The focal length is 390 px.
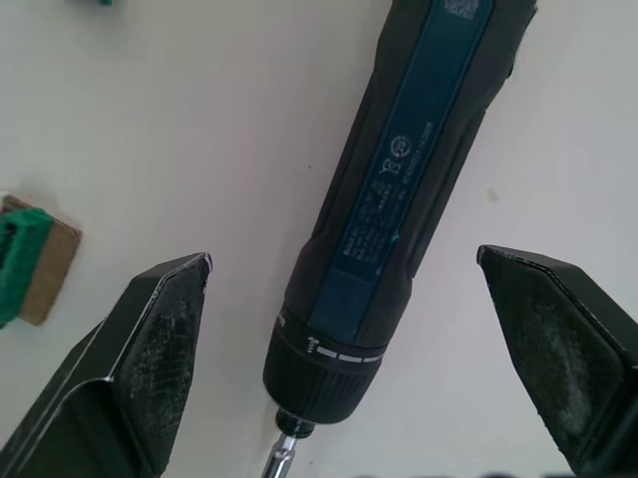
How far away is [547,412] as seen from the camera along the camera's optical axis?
7.6 centimetres

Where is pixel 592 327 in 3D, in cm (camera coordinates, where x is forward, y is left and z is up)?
(6.4, -4.6, -1.5)

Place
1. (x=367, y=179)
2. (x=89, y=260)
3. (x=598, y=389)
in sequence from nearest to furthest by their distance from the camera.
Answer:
(x=598, y=389) → (x=367, y=179) → (x=89, y=260)

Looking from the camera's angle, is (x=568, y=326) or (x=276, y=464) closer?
(x=568, y=326)

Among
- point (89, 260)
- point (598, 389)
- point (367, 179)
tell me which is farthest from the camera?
point (89, 260)

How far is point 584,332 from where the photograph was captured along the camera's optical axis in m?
0.065

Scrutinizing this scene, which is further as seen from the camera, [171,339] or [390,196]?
[390,196]

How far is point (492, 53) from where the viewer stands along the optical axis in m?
0.104

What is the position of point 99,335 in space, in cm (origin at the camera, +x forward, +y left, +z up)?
(6.6, 3.7, -1.7)

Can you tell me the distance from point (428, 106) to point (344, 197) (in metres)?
0.034

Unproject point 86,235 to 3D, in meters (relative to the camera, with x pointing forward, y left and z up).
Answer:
(0.155, 0.093, 0.000)

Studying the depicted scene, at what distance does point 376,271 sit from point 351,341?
0.024m

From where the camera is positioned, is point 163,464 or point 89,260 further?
point 89,260

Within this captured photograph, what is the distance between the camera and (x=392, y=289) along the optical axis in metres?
0.119

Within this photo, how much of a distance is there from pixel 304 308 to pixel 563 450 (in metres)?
0.074

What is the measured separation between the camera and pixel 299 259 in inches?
5.10

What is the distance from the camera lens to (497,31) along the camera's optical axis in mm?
103

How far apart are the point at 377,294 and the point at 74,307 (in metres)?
0.129

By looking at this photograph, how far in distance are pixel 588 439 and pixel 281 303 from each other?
0.100m

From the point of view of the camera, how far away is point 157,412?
0.069 m

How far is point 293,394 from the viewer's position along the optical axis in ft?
0.423

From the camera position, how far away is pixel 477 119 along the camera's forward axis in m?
0.110
